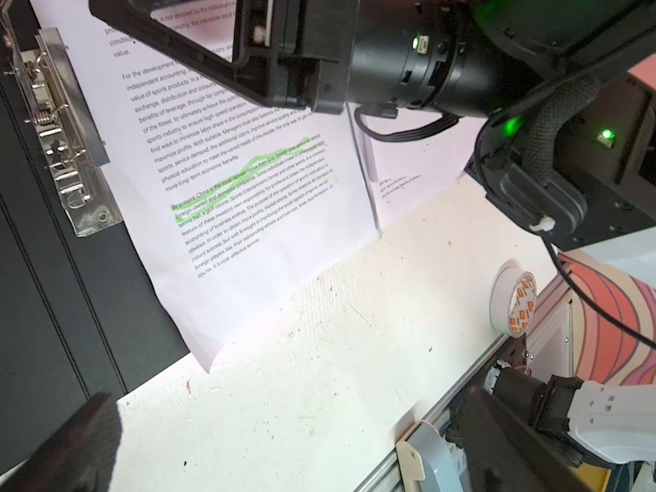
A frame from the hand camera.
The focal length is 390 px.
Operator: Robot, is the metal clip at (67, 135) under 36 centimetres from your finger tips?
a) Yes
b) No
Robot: a
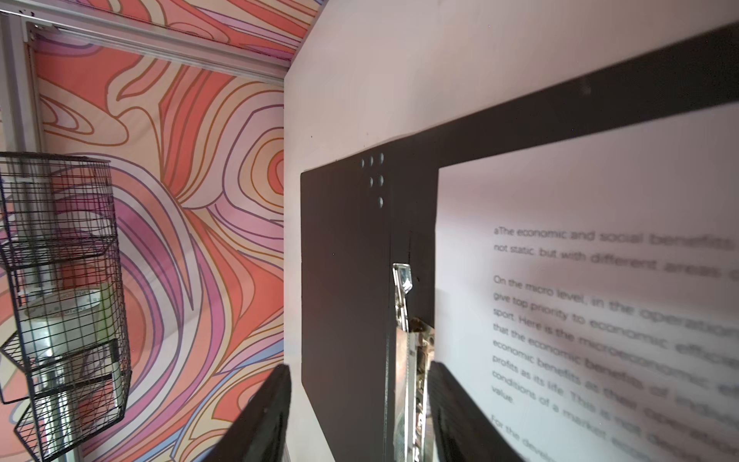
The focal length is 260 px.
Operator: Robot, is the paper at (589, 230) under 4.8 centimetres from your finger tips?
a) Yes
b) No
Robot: b
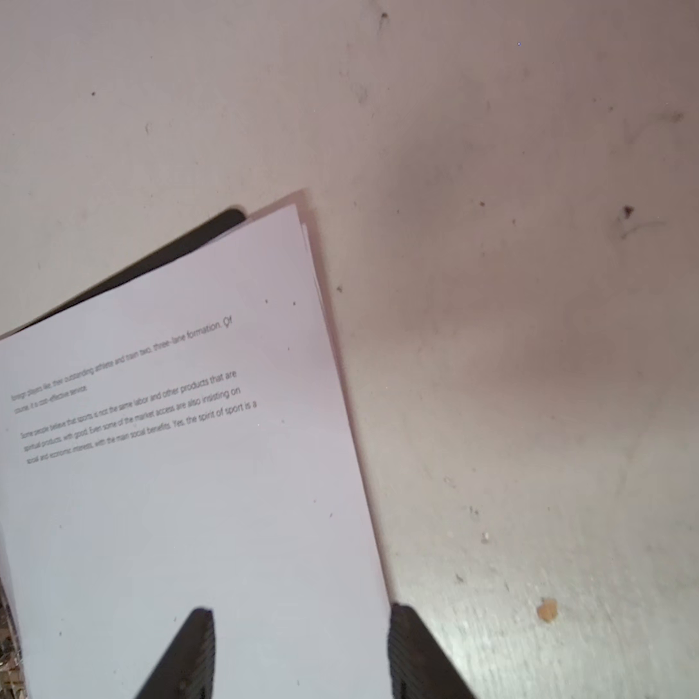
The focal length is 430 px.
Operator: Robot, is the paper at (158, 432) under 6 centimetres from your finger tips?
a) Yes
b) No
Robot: b
